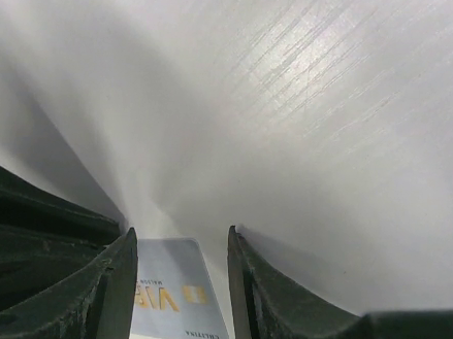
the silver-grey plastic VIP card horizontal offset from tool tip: 0.004 m to the left
